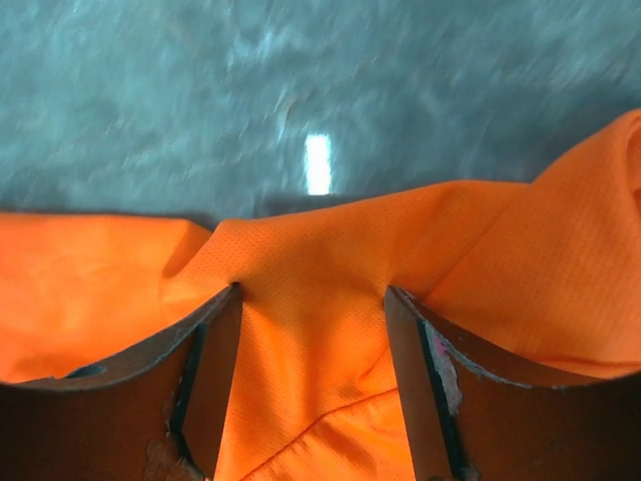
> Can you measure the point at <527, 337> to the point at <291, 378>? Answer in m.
0.089 meters
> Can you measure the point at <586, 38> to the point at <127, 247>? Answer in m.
0.187 meters
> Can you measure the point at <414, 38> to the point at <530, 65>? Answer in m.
0.036 meters
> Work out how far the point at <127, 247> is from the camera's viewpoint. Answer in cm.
17.9 centimeters
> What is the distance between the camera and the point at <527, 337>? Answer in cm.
12.2 centimeters
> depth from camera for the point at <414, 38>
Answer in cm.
12.3 centimeters
